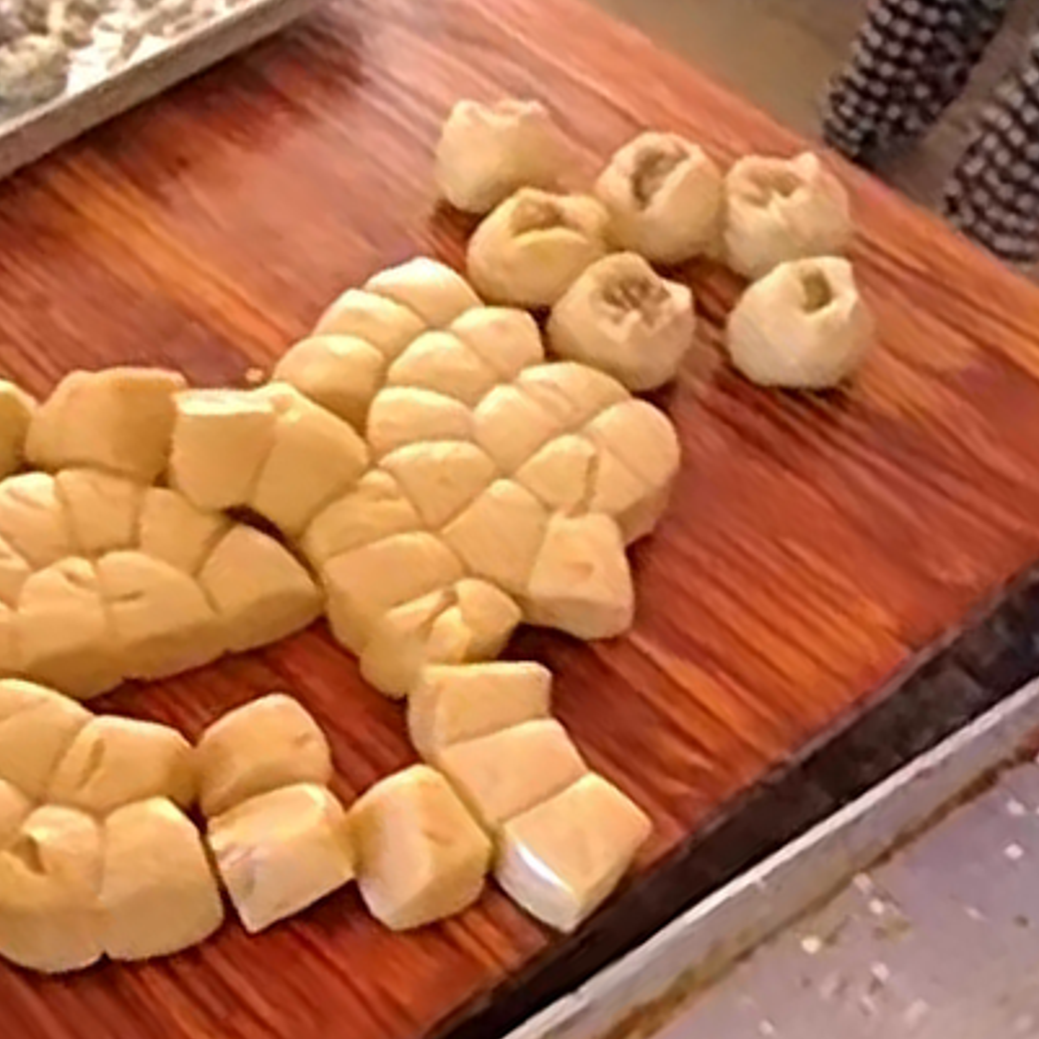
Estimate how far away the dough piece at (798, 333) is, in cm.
100.0
